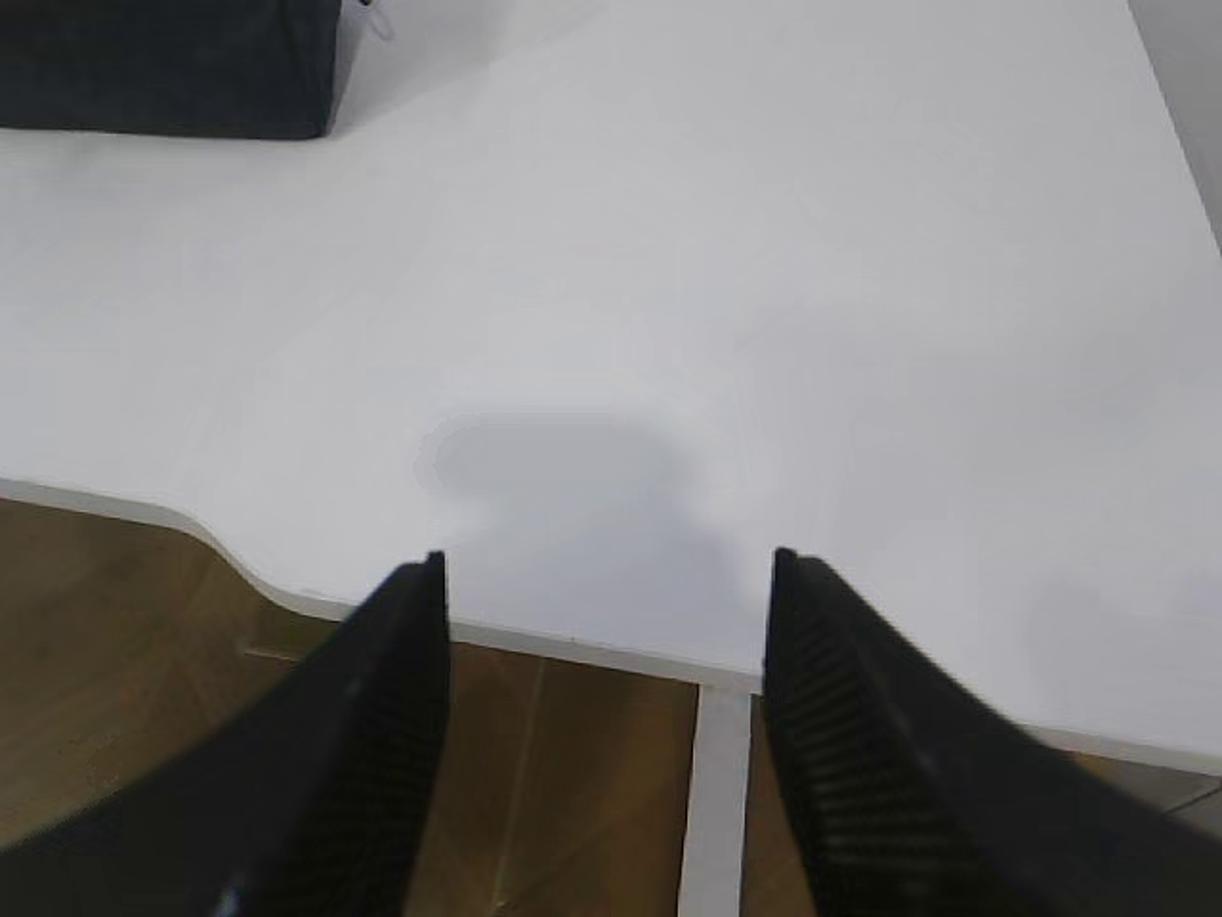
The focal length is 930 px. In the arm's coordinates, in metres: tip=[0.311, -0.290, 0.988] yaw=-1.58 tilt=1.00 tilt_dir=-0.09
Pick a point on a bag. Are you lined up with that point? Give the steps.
Bag: pixel (180, 67)
Going straight down, the gripper lands at: (510, 863)
Gap right in the picture ≈ -0.167 m
Gap up in the picture ≈ 0.331 m
Picture right, in the arm's axes = (cos(yaw), sin(yaw)) = (cos(-1.58), sin(-1.58)) = (-0.009, -1.000)
Picture up, in the arm's axes = (-sin(yaw), cos(yaw)) = (1.000, -0.009)
Move = gap right × picture right + gap up × picture up = -0.167 × (-0.009, -1.000) + 0.331 × (1.000, -0.009) = (0.333, 0.164) m
Goal = tip + move = (0.311, -0.290) + (0.333, 0.164) = (0.644, -0.126) m
Length of the move = √(0.333² + 0.164²) = 0.371 m
Lined up (within 0.02 m)? 0.371 ≥ 0.02, so no
